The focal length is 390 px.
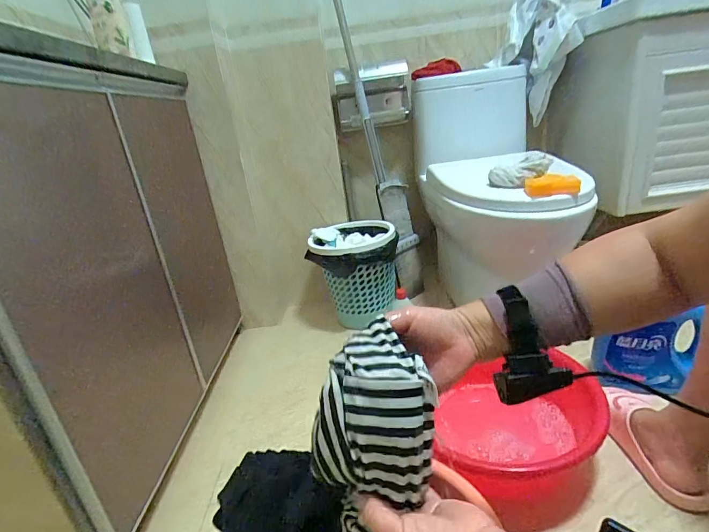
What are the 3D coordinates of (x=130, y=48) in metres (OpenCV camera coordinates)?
(-0.478, -0.464, 0.837)

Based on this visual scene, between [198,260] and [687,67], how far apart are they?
1379 millimetres

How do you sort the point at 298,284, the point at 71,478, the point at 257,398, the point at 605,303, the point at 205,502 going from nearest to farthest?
the point at 605,303 → the point at 71,478 → the point at 205,502 → the point at 257,398 → the point at 298,284

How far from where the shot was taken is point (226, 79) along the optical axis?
3.550 feet

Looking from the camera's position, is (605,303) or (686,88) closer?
(605,303)

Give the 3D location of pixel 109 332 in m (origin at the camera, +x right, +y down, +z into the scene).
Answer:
(-0.546, 0.149, 0.875)

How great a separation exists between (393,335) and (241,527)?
1.192 ft

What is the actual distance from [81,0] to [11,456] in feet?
3.097

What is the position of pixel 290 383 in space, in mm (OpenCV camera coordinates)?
(-167, 309, 1028)

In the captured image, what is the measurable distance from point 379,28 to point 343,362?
4.027 ft

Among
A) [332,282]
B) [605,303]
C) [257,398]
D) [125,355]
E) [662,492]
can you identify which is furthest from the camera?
[332,282]

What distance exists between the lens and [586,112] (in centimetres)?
120.7

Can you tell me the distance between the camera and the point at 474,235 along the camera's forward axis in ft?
3.945

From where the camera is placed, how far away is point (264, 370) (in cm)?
111.0

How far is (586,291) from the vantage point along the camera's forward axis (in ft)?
1.287

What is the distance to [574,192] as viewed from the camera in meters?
0.819

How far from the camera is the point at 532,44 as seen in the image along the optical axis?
3.642ft

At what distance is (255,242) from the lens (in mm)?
1266

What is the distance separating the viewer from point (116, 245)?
2.698 ft

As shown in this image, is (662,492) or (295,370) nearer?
(662,492)

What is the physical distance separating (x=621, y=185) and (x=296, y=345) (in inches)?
40.46

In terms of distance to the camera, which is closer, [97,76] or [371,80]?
[97,76]

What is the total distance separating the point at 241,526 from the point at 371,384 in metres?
0.349
